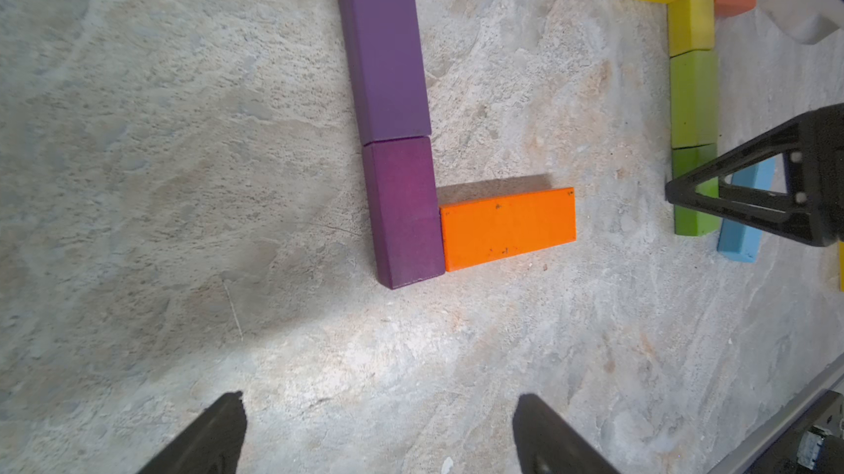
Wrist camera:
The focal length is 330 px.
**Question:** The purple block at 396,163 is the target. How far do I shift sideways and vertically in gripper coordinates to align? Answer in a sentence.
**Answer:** It's 0.6 centimetres right and 4.5 centimetres up in the gripper's frame.

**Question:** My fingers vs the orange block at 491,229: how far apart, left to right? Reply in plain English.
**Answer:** 5.2 centimetres right to line up with the orange block at 491,229.

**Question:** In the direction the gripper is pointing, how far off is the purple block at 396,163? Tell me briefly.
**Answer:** About 7.0 centimetres.

